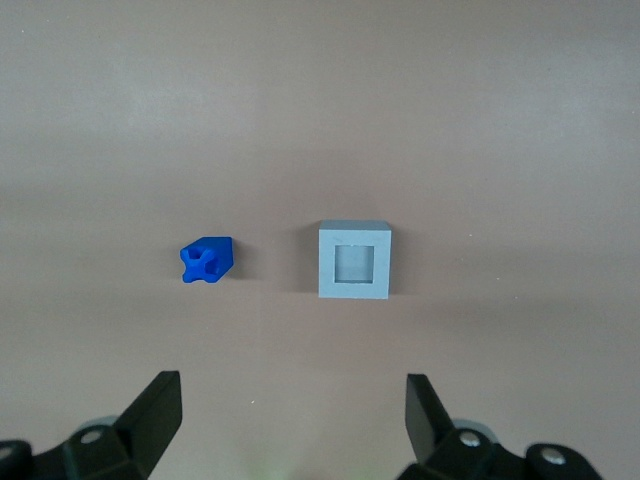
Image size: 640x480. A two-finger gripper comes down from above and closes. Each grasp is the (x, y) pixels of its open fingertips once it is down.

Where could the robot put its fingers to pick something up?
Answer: [[170, 259], [236, 262]]

